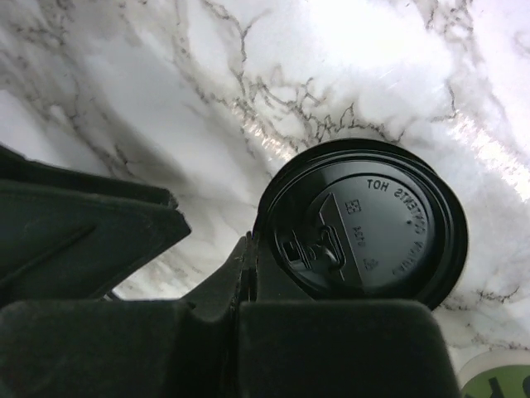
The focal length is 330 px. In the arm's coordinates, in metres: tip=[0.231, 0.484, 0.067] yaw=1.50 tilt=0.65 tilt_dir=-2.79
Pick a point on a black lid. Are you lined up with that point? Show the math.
Black lid: pixel (359, 220)
Spot straight below the gripper: (260, 235)
Gap right in the picture ~ 0.046 m
Gap up in the picture ~ 0.008 m
Picture right, in the arm's axes = (cos(yaw), sin(yaw)) = (cos(1.50), sin(1.50)) = (0.071, 0.997)
Picture up, in the arm's axes = (-sin(yaw), cos(yaw)) = (-0.997, 0.071)
Move = gap right * picture right + gap up * picture up = 0.046 * (0.071, 0.997) + 0.008 * (-0.997, 0.071) = (-0.005, 0.046) m
Goal = tip + move = (0.231, 0.484) + (-0.005, 0.046) = (0.226, 0.530) m
Length of the move = sqrt((-0.005)**2 + 0.046**2) = 0.046 m
Lined up (within 0.02 m)? 0.046 >= 0.02, so no
